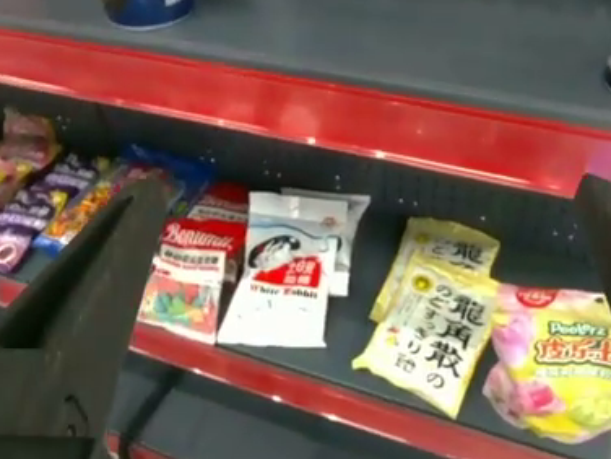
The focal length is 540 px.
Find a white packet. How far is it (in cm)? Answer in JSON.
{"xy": [280, 303], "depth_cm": 69.8}
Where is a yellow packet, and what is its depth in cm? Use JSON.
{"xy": [431, 336], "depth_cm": 66.3}
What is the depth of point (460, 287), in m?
0.704
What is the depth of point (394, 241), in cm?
79.1
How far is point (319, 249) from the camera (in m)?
0.728
